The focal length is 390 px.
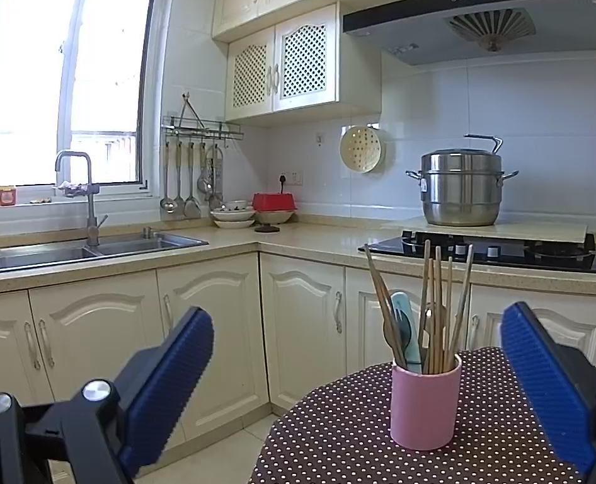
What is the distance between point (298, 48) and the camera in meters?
1.487

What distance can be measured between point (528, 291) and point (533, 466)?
0.571 m

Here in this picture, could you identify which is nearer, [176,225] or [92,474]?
[92,474]

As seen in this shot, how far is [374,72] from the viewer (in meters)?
1.515

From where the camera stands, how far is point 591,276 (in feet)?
2.319

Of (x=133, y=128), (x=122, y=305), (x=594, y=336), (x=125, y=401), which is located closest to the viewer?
(x=125, y=401)

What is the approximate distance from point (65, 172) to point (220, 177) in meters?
0.788

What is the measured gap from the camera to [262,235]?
1.540 meters

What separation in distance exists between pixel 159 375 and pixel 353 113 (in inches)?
65.21

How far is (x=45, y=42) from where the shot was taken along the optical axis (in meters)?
1.233

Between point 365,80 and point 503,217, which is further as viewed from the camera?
point 365,80

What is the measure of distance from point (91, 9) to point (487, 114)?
178.7cm

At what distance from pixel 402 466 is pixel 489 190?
0.926 metres

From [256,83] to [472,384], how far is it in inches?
62.15

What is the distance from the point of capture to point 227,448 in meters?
1.294

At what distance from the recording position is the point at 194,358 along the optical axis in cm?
10.6

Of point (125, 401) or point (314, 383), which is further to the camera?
point (314, 383)

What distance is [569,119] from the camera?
3.448ft

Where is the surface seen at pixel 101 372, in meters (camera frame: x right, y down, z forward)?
(-0.588, 0.392, 0.995)

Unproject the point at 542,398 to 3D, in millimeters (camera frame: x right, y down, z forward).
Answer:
(62, 43, 81)

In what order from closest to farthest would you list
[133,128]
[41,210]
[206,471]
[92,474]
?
1. [92,474]
2. [206,471]
3. [41,210]
4. [133,128]

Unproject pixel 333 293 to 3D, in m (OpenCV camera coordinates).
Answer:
(0.110, 0.162, 1.207)

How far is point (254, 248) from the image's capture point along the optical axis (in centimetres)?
140.8
